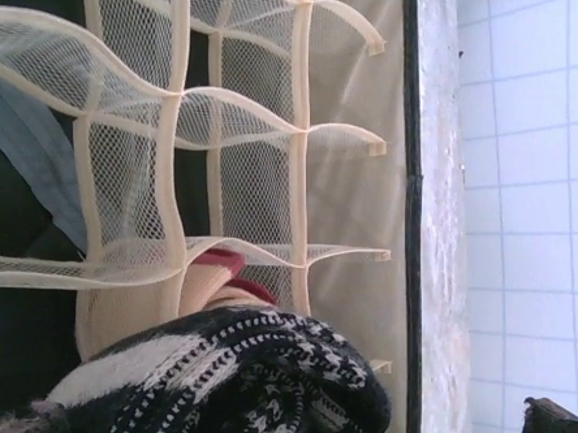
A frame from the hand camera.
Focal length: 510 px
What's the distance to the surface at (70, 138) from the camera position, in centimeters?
24.3 centimeters
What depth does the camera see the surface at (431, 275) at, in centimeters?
56.4 centimeters
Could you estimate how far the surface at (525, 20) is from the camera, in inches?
27.4 inches
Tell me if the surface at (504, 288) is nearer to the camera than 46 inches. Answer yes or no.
Yes
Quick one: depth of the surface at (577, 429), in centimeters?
7.6 centimeters
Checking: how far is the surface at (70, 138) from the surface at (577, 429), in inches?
9.2 inches
